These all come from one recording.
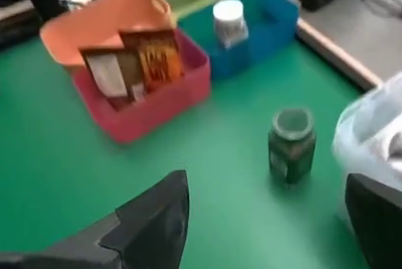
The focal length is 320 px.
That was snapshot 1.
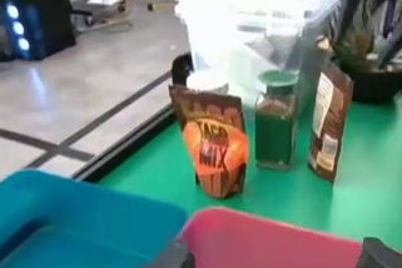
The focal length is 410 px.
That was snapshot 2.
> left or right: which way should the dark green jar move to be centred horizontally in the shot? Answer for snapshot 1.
Left.
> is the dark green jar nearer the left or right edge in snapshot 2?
Right.
